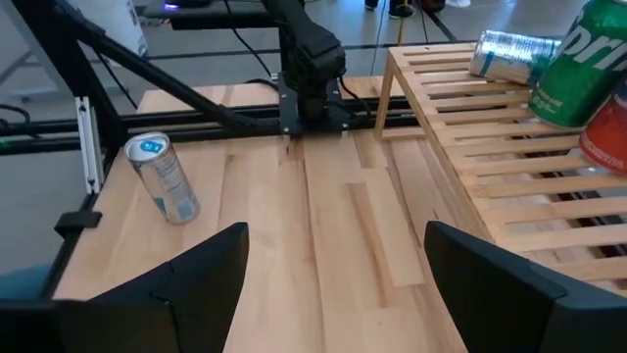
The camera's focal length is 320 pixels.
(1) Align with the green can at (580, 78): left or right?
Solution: right
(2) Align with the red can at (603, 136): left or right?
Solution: right
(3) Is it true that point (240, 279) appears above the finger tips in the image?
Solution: no
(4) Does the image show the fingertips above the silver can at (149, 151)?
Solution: no
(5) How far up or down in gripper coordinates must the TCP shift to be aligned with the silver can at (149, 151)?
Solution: down by 46 mm
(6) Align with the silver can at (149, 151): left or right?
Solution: left
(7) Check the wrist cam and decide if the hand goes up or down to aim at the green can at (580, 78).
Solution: up
